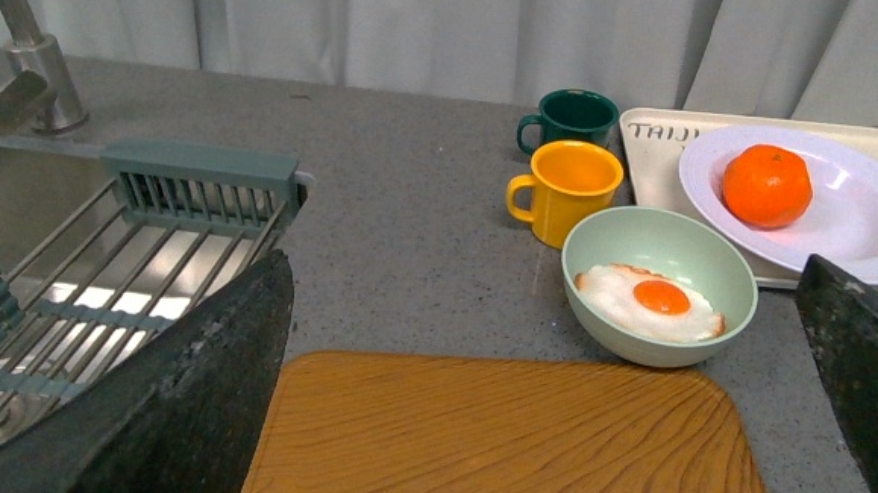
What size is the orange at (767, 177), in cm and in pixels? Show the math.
Real size ~ 7.5 cm
Opposite edges: (767, 144), (767, 228)
Apparent size = 228 - 144 = 84 px
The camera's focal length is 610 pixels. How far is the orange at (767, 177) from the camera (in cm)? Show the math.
Depth = focal length * real size / apparent size = 610 * 7.5 / 84 = 54.5 cm
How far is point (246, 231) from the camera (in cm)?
60.7
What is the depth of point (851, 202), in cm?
58.3
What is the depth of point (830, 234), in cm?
54.4
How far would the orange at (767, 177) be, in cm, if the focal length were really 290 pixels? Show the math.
Depth = focal length * real size / apparent size = 290 * 7.5 / 84 = 25.9 cm
